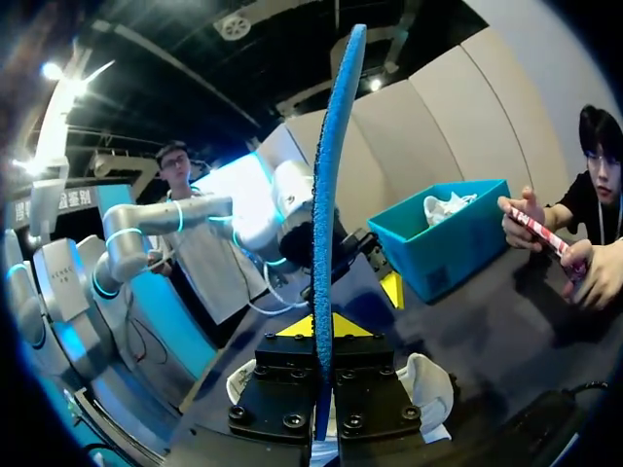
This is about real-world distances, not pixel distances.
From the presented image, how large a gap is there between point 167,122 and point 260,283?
15.318ft

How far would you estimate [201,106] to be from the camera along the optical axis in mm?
3252

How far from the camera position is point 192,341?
2032 mm

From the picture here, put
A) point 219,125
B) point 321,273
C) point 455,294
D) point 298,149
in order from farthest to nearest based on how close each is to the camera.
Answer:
point 219,125 → point 298,149 → point 455,294 → point 321,273

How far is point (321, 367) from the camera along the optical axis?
0.075 metres

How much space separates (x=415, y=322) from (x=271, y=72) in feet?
16.665

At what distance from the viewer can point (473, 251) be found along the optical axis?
33.3 cm

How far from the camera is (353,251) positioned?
0.870 ft

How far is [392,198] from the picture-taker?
2043 mm

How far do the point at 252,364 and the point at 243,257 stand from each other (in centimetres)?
88.6

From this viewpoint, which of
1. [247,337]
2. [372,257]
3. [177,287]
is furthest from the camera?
[177,287]

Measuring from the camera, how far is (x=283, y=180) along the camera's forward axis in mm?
395

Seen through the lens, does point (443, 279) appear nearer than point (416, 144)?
Yes

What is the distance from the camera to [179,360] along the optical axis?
1671 mm

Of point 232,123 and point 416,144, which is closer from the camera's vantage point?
point 416,144

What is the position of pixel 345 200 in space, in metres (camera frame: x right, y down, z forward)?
(0.184, -0.356, 1.879)

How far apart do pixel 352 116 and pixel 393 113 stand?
44.5cm

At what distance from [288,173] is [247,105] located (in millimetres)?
5161

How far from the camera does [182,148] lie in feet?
2.563

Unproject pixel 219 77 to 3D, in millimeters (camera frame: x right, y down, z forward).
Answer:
(-2160, -3310, 2779)

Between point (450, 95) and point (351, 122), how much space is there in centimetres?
111.0

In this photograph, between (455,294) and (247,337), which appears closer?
(455,294)

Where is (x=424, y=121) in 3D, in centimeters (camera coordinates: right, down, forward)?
(106.6, -126.4, 174.1)
